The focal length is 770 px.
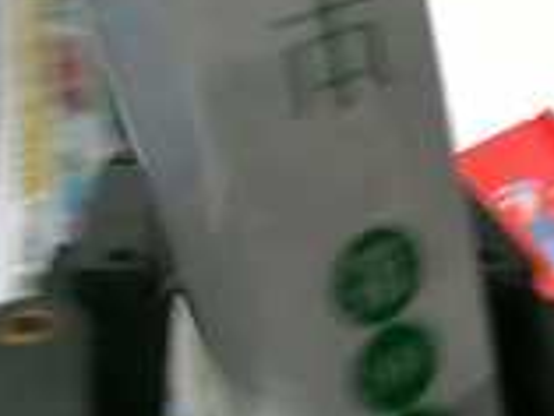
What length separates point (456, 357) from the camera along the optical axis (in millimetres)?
66

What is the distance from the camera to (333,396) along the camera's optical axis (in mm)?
64

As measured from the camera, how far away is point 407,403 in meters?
0.066

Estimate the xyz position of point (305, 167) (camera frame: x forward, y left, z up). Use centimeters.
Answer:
(5.5, -0.2, 0.3)

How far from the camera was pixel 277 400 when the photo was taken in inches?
2.47

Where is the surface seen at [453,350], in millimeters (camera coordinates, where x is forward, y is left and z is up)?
(66, -14, -12)

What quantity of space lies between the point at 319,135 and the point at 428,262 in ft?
0.048

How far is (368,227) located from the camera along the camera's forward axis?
0.190ft

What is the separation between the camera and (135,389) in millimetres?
81

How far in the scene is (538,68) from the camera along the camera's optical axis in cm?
34.7

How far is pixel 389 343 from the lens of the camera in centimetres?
6.3

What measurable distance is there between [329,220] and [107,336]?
0.034m

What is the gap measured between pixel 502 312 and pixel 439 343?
17mm

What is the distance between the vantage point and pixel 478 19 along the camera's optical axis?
372 mm

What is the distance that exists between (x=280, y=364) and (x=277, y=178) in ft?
0.052

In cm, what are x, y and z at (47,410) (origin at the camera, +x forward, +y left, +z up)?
(6.0, 1.8, -1.6)
